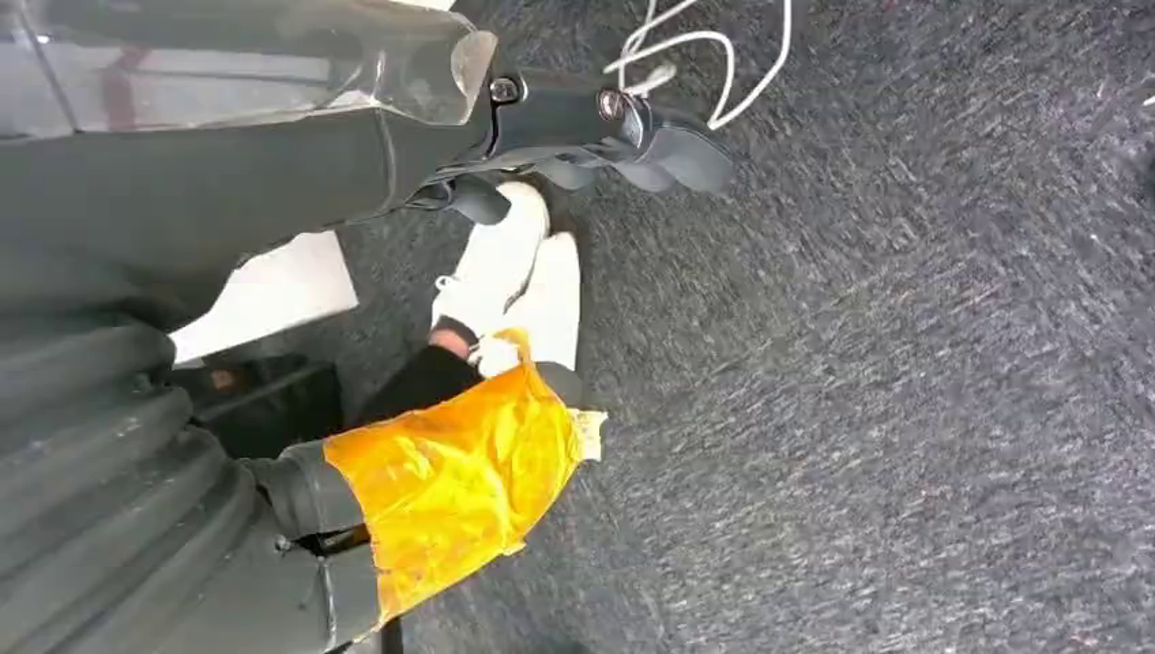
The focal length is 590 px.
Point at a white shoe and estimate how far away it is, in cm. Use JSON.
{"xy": [482, 285], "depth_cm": 71.2}
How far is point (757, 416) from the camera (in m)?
0.639
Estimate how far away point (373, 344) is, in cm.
102.3
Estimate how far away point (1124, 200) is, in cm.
46.8
